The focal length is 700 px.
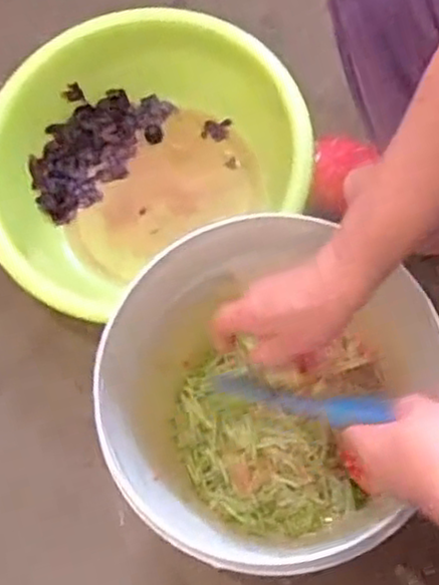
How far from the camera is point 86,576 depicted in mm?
730

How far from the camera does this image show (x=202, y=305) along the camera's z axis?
80.6 centimetres

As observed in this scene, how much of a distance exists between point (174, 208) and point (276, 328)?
1.336 feet

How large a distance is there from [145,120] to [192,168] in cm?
7.9

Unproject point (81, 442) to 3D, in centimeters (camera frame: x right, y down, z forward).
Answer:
(-15.0, 16.8, 77.3)

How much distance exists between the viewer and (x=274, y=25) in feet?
3.142

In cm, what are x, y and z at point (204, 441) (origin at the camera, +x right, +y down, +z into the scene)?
(-1.4, 14.8, 67.7)

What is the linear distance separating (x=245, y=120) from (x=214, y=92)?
0.153 ft

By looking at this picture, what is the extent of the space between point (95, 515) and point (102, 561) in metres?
0.050

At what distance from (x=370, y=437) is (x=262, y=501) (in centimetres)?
29.4

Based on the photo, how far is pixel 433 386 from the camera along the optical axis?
2.209ft

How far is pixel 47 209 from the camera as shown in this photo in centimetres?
83.3

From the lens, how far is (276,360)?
1.576ft

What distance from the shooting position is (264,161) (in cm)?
84.0

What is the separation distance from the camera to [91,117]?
854 mm

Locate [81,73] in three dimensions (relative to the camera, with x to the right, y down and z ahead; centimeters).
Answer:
(-14.7, -23.4, 82.1)

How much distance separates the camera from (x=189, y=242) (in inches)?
21.38
